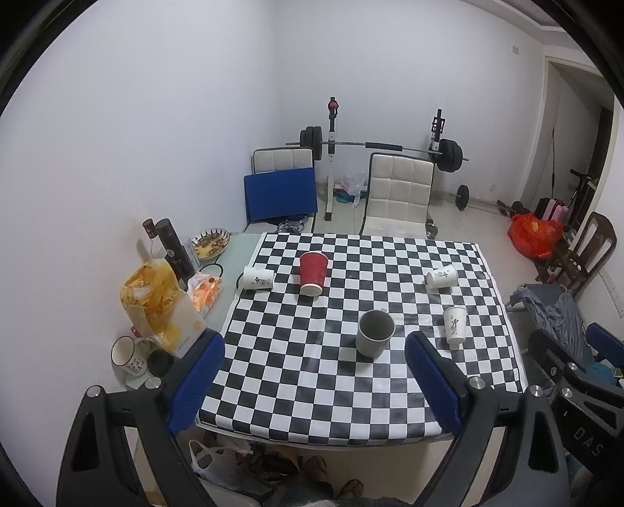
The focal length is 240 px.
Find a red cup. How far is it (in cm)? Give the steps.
Position in the image: (312, 273)
Edge pixels: (312, 297), (314, 251)
Size in pixels = sqrt((314 - 312)**2 + (297 - 251)**2) = 46 px
True size ~ 13.6 cm
Distance = focal length * true size / size in pixels = 240 * 13.6 / 46 = 71.0 cm
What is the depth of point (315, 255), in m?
0.718
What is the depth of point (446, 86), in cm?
161.4
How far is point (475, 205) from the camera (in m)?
2.472
